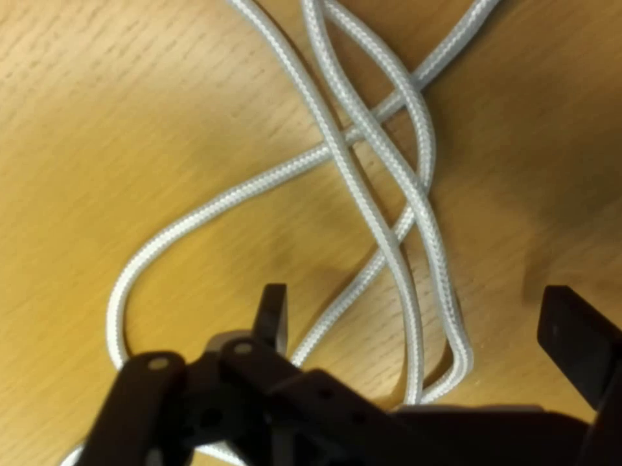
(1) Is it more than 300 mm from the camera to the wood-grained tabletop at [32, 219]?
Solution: no
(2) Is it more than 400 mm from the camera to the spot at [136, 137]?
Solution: no
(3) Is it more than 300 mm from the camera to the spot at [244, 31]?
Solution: no
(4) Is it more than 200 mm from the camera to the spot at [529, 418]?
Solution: no
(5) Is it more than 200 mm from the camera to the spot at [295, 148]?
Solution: no
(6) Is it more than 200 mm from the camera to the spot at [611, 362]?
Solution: no
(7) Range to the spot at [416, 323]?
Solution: ~178 mm
